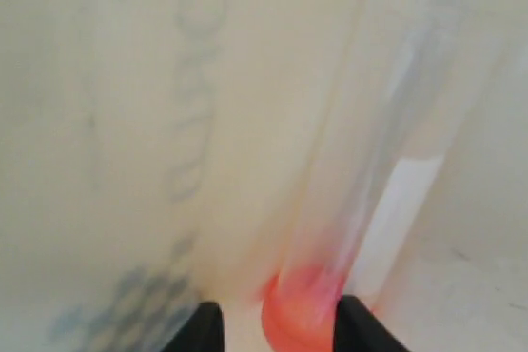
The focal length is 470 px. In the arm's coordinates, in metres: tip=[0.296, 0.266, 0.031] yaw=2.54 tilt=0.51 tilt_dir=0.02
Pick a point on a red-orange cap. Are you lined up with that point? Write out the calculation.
Red-orange cap: pixel (303, 333)
Spot straight below the gripper: (316, 261)
Gap right in the picture ≈ 0.001 m
Gap up in the picture ≈ -0.022 m
Picture right, in the arm's axes = (cos(yaw), sin(yaw)) = (cos(2.54), sin(2.54)) = (-0.824, 0.566)
Picture up, in the arm's axes = (-sin(yaw), cos(yaw)) = (-0.566, -0.824)
Move = gap right * picture right + gap up * picture up = 0.001 * (-0.824, 0.566) + (-0.022) * (-0.566, -0.824) = (0.012, 0.019) m
Goal = tip + move = (0.296, 0.266) + (0.012, 0.019) = (0.308, 0.285) m
Distance to move = sqrt(0.012^2 + 0.019^2) = 0.022 m
Lined up (within 0.02 m)? 0.022 >= 0.02, so no
